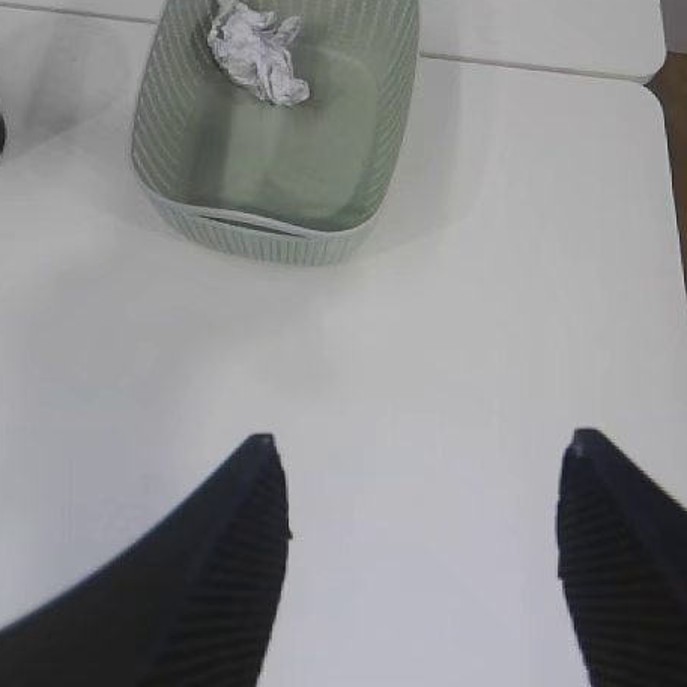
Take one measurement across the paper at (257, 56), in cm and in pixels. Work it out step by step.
Physical span ≈ 5.4 cm
Endpoints: (241, 87), (277, 20)
Span in the image = √((277 - 241)² + (87 - 20)²) = 76 px
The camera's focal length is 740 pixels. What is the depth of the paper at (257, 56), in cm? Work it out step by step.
Depth = focal length · physical span / span in the image = 740 · 5.4 / 76 = 52.6 cm
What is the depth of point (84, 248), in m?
0.48
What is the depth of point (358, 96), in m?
0.55
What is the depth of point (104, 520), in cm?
43.2
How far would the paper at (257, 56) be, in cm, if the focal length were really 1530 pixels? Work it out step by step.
Depth = focal length · physical span / span in the image = 1530 · 5.4 / 76 = 108.7 cm
